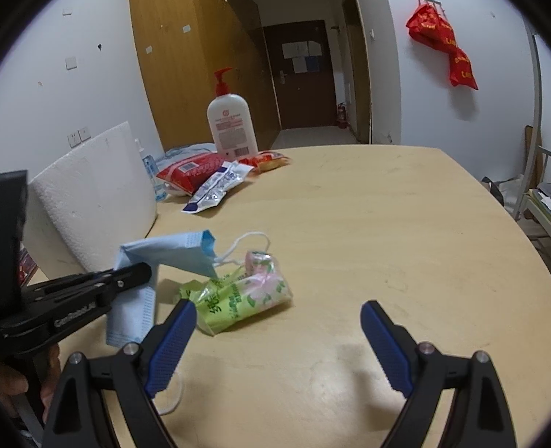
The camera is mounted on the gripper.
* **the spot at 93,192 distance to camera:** 7.4 inches
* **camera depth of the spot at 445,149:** 47.5 inches
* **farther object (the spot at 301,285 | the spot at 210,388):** the spot at 301,285
